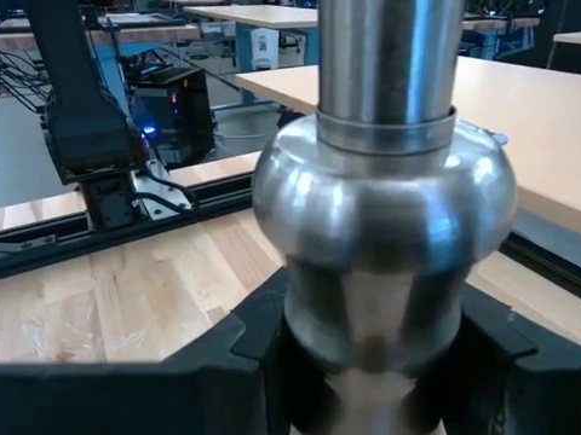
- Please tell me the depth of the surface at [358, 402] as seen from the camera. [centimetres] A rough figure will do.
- About 7 centimetres
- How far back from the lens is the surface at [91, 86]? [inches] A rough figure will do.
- About 15 inches
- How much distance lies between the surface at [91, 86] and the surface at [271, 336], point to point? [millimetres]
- About 380 millimetres
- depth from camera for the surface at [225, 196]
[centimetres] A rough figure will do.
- About 55 centimetres
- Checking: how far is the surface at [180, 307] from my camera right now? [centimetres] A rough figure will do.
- About 39 centimetres
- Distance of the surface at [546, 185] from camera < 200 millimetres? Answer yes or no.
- No
